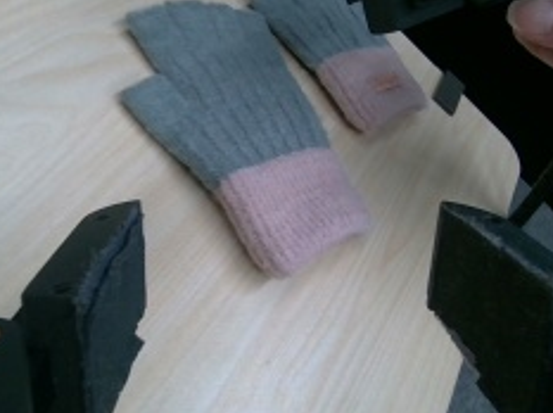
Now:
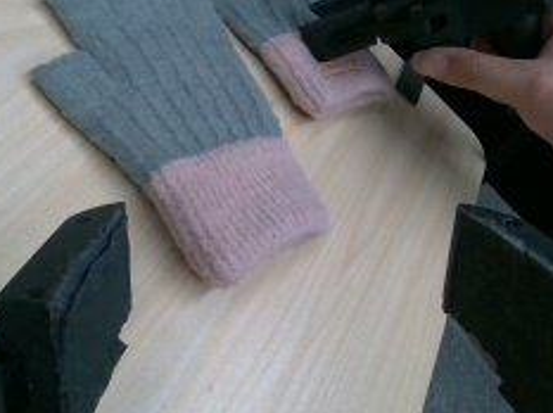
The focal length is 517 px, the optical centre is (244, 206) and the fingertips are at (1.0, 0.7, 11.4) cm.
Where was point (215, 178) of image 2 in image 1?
[274, 184]
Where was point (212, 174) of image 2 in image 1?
[271, 181]
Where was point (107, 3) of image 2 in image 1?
[180, 32]
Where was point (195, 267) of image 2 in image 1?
[257, 260]
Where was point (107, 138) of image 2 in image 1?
[184, 150]
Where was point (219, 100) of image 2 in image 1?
[276, 116]
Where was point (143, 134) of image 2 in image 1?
[213, 146]
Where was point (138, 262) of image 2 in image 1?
[209, 255]
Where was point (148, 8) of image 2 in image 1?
[214, 34]
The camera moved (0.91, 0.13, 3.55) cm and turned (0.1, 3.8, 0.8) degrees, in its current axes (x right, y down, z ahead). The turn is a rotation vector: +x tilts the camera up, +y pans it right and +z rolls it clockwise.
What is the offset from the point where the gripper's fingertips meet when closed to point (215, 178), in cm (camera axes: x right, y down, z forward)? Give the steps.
In image 1: (274, 184)
Lens distortion: small
Corrected for the turn = (274, 184) rotated by (-0.1, -3.8, -0.8) degrees = (239, 185)
Shift in x = 239 − 215 = 24 px
Pixels from centre = 239 − 244 = -5 px
Depth = (focal length × move right − pixels from centre × move ahead) ÷ shift = (517 × 0.91 − (-5) × 3.55) ÷ 24 = (470.47 − (-17.75)) ÷ 24 = 488.22 ÷ 24 = 20.3 cm
Right of the camera = (x − centre x) × depth ÷ focal length = (215 − 244) × 20.3 ÷ 517 = -1.1 cm
Down from the camera = (y − centre y) × depth ÷ focal length = (178 − 206) × 20.3 ÷ 517 = -1.1 cm
From the fingertips = (right, down, depth) − fingertips = (-1.1, -1.1, 20.3) − (1.0, 0.7, 11.4) = (-2.1, -1.8, 8.9) cm
Would the fingertips close on that exact spot? no
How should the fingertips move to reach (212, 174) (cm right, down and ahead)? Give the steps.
In image 1: (271, 181)
Lens distortion: small
Corrected for the turn = (271, 181) rotated by (-0.1, -3.8, -0.8) degrees = (236, 182)
Shift in x = 236 − 212 = 24 px
Pixels from centre = 236 − 244 = -8 px
Depth = (focal length × move right − pixels from centre × move ahead) ÷ shift = (517 × 0.91 − (-8) × 3.55) ÷ 24 = (470.47 − (-28.4)) ÷ 24 = 498.87 ÷ 24 = 20.8 cm
Right of the camera = (x − centre x) × depth ÷ focal length = (212 − 244) × 20.8 ÷ 517 = -1.3 cm
Down from the camera = (y − centre y) × depth ÷ focal length = (174 − 206) × 20.8 ÷ 517 = -1.3 cm
From the fingertips = (right, down, depth) − fingertips = (-1.3, -1.3, 20.8) − (1.0, 0.7, 11.4) = (-2.3, -2.0, 9.4) cm
Would the fingertips close on that exact spot? no
